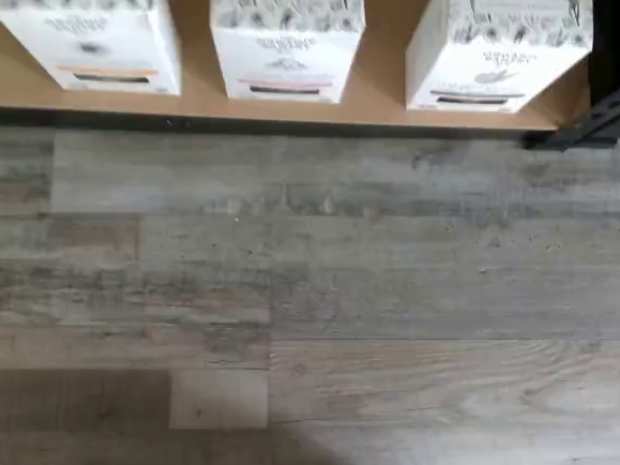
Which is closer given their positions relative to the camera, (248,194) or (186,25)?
(186,25)

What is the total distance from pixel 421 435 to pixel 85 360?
14.94 inches

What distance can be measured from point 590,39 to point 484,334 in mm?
351

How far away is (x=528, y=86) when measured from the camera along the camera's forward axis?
609 mm

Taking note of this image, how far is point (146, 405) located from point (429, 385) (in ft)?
1.032

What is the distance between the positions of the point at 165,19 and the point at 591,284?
0.550m

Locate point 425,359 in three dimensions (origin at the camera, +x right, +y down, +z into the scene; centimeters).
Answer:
(13.1, 14.4, 73.1)

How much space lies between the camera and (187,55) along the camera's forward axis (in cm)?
69.0

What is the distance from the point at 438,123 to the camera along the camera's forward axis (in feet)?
2.294

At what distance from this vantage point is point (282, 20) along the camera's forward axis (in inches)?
20.19

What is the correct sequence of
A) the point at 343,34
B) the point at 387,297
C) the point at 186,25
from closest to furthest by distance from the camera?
the point at 343,34
the point at 186,25
the point at 387,297

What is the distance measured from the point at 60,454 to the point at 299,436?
256mm

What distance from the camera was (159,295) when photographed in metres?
0.726

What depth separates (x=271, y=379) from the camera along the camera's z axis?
0.719m

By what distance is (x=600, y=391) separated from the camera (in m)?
0.738

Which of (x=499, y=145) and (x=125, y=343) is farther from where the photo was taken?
(x=499, y=145)

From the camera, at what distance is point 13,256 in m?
0.724

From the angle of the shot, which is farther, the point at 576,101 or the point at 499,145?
the point at 499,145

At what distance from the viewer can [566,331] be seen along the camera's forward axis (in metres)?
0.746

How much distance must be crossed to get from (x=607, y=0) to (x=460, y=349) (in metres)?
0.409

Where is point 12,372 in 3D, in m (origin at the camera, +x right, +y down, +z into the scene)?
(-0.322, 0.151, 0.709)

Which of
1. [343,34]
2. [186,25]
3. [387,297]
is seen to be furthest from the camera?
[387,297]

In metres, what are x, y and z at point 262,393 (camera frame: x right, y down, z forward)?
(-0.052, 0.178, 0.716)
